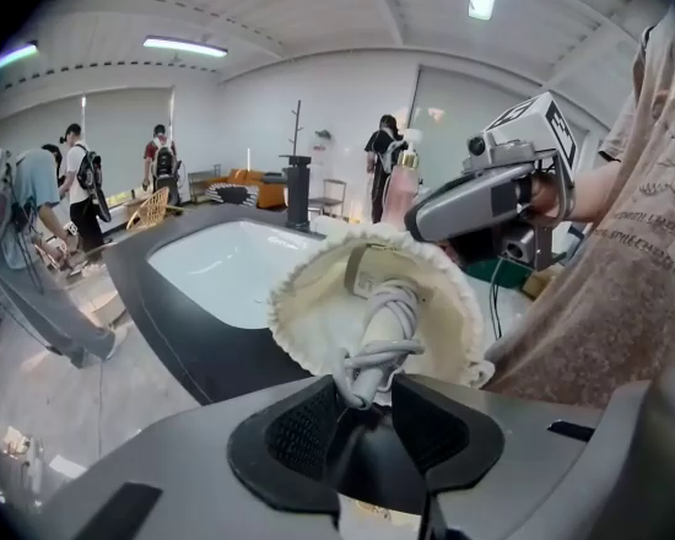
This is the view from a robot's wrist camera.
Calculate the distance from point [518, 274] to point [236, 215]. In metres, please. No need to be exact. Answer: 2.79
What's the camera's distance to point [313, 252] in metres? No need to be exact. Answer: 0.13
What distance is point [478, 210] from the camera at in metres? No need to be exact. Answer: 0.10
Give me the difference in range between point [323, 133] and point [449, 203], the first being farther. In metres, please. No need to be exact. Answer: 2.52
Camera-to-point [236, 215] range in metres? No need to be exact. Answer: 0.59
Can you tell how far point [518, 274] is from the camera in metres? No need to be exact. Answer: 1.68
